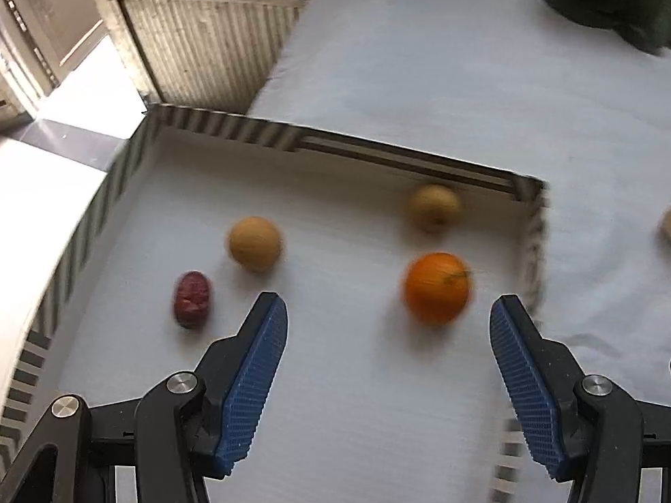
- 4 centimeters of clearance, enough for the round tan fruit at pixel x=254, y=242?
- yes
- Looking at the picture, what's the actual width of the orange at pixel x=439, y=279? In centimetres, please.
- approx. 2.9 centimeters
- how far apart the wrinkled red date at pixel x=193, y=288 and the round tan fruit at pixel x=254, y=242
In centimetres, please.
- approx. 3.7 centimeters
